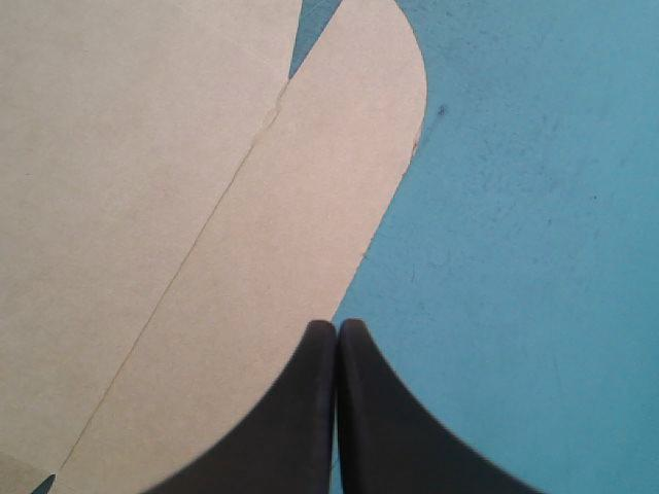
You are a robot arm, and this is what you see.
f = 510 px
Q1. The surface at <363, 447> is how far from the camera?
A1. 7.0 cm

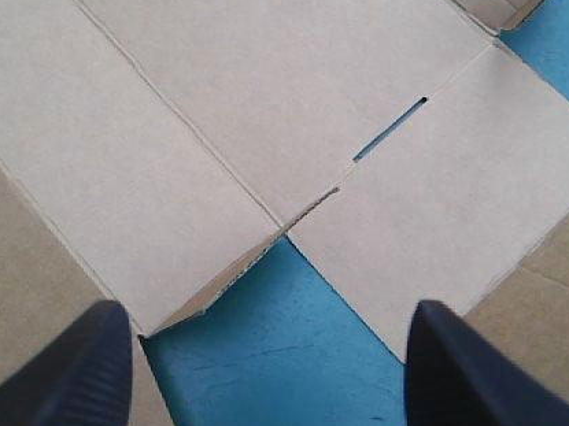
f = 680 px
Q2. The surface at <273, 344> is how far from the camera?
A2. 37.2 cm

